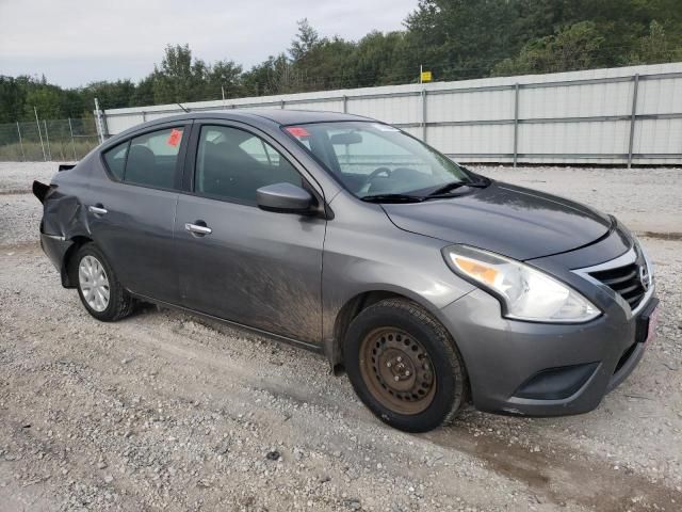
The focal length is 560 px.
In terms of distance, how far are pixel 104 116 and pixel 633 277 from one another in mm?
28010

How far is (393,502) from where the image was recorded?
2.45 meters

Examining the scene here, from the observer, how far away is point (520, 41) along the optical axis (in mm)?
40156

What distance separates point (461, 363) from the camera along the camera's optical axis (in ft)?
8.73

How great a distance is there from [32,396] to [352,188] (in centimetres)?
241

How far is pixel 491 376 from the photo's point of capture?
2568mm

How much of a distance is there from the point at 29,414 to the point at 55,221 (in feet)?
6.53

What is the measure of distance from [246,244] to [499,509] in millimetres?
1949

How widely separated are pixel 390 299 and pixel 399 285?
15 cm

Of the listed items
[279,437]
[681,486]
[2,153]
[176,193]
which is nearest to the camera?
[681,486]

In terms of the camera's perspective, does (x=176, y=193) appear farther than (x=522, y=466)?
Yes

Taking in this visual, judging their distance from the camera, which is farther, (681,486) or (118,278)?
(118,278)

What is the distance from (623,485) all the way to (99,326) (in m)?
3.95

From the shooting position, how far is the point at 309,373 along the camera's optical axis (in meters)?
3.69

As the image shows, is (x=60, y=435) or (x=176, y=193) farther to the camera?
(x=176, y=193)

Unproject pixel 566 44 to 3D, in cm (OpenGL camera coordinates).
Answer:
(1177, 1105, -2905)

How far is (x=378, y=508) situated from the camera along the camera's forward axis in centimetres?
242

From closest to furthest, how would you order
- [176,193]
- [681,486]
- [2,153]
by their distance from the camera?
[681,486] → [176,193] → [2,153]

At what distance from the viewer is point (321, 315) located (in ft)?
10.2

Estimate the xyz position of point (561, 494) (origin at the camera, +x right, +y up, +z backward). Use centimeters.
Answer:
(98, -106, -248)

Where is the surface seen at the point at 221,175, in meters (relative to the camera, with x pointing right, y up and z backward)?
(-0.78, 0.53, -3.63)

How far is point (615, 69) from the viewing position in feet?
49.5

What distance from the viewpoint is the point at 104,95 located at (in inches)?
1921
